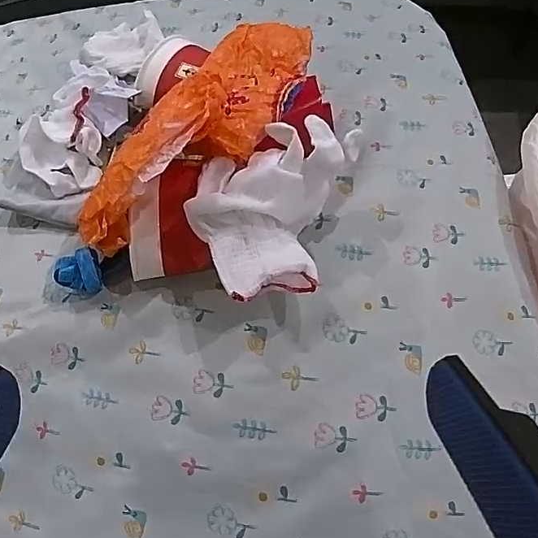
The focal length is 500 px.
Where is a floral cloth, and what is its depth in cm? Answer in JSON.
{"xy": [206, 457], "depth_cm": 26.2}
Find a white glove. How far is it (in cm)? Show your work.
Pixel: (251, 215)
Edge pixels: (234, 297), (287, 124)
Size in the image = sqrt((287 - 234)^2 + (297 - 124)^2) = 181 px
True size ≈ 11.1 cm
Distance from the camera = focal length * true size / size in the image = 500 * 11.1 / 181 = 30.7 cm
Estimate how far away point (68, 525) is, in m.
0.243
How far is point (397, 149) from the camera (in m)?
0.373
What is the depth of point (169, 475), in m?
0.258
